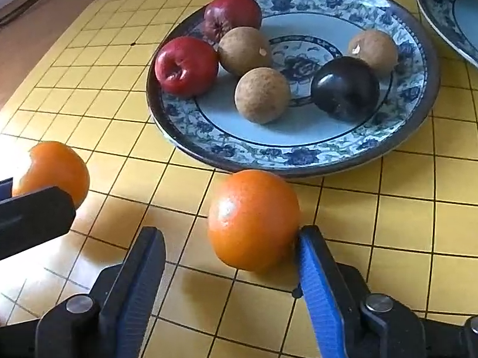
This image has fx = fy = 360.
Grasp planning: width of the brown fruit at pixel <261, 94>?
0.023 metres

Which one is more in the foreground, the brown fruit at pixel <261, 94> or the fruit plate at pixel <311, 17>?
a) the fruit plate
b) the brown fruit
b

